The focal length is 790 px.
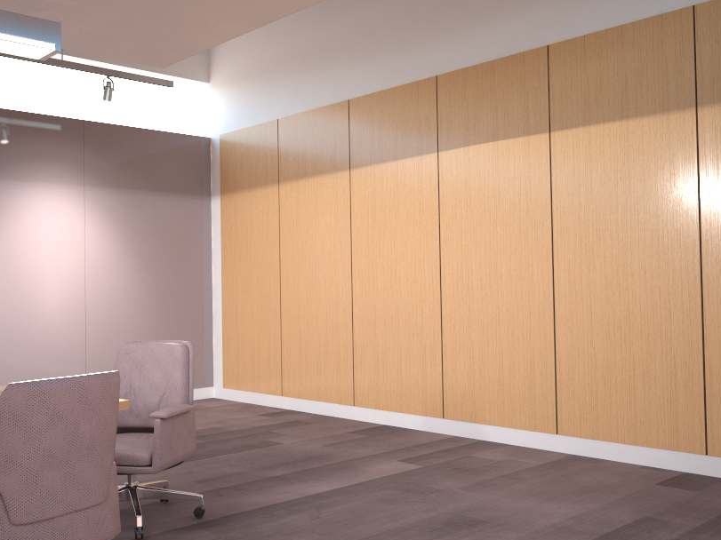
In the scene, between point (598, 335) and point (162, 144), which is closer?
point (598, 335)

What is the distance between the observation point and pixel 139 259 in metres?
8.51

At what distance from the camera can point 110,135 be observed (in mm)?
8313

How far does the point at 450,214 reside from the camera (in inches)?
260

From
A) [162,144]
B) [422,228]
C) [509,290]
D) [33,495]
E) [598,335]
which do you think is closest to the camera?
[33,495]

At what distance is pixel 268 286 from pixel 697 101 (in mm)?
4696

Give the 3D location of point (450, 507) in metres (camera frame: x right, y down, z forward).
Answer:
(0.50, 1.33, 4.43)

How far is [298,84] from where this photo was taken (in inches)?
317

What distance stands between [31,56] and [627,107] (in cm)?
384

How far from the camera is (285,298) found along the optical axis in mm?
8169

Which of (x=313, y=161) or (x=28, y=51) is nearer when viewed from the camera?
(x=28, y=51)

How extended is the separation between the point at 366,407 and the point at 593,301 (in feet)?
8.27

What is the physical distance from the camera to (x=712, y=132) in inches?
200

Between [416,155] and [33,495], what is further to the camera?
[416,155]

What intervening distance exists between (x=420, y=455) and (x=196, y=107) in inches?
214

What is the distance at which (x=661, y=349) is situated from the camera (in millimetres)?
5315

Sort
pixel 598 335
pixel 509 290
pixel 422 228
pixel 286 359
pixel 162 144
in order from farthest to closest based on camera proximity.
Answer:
pixel 162 144 > pixel 286 359 > pixel 422 228 > pixel 509 290 > pixel 598 335

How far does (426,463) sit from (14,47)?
3706 mm

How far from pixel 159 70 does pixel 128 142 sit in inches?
37.0

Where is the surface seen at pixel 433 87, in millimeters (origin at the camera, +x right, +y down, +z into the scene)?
(622, -1561, 6751)

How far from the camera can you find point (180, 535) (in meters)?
3.98

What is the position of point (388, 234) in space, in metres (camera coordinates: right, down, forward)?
(0.25, -0.33, 7.13)

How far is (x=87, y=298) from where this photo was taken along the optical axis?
808 centimetres
